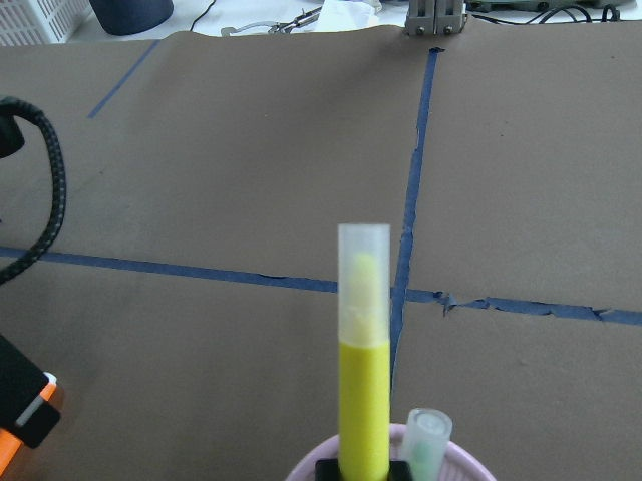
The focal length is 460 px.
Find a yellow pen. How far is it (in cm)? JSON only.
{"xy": [364, 243], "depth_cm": 12.9}
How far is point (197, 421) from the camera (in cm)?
29.5
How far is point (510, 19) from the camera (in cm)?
77.1
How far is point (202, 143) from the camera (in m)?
0.49
